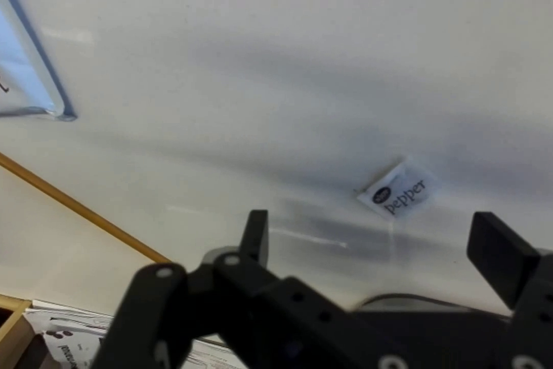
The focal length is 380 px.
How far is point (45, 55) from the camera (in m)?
0.177
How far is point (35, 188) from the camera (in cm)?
23.8
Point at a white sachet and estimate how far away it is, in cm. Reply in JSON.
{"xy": [402, 189], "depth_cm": 19.3}
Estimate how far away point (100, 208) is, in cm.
24.2
